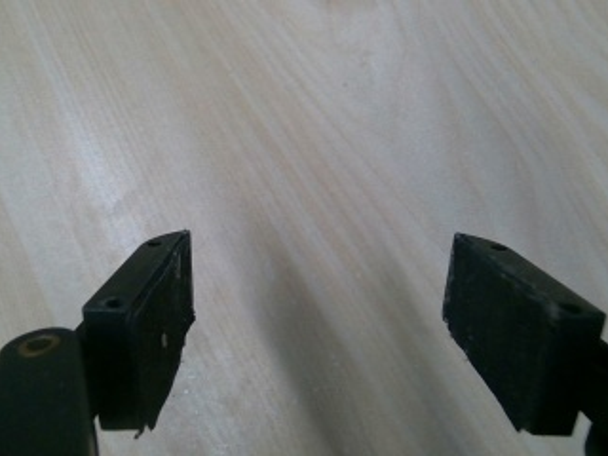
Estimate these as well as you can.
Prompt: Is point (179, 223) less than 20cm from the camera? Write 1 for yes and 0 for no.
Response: 1

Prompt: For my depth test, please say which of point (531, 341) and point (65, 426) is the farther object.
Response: Point (531, 341).

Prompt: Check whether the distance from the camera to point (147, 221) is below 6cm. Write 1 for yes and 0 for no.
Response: 0

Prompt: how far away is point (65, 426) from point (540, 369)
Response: 7.0cm.

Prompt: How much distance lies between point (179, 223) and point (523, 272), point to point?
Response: 10.2cm.

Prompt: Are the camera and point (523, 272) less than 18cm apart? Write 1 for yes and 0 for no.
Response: 1

